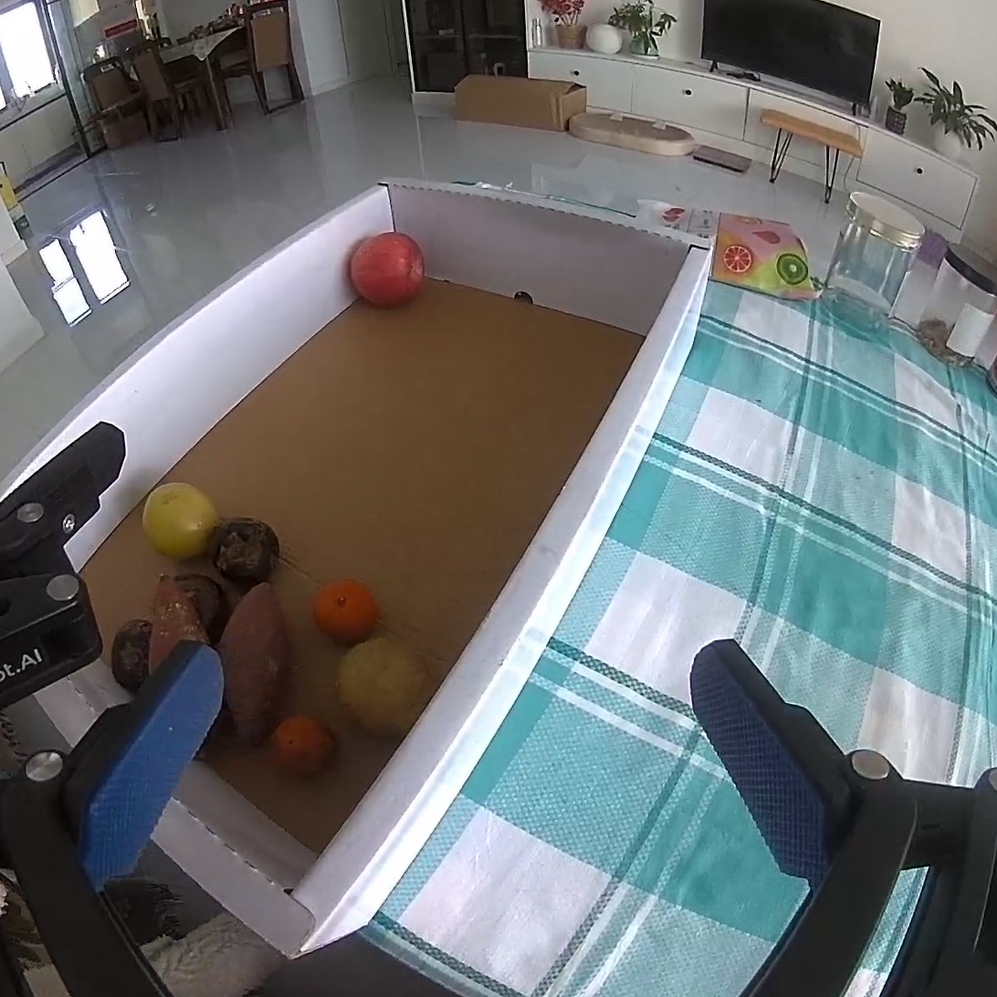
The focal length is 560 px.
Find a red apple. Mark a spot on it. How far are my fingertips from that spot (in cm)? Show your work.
Where the fingertips would meet: pixel (458, 637), depth ≈ 12.9 cm
Red apple: pixel (387, 269), depth ≈ 45.9 cm
Ahead = object depth − fingertip depth = 45.9 − 12.9 = 33.0 cm
Right of the fingertips ≈ -5.8 cm
Down from the fingertips ≈ -22.0 cm
Total distance = √(ahead² + right² + down²) = √(33.0² + (-5.8)² + (-22.0)²) = 40.1 cm
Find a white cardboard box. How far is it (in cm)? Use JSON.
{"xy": [627, 440], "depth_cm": 25.7}
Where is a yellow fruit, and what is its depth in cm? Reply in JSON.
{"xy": [180, 521], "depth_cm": 31.6}
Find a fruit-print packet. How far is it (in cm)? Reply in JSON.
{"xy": [765, 257], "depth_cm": 48.0}
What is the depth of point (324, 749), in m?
0.247
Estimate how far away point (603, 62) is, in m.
2.173
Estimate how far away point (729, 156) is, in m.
2.088
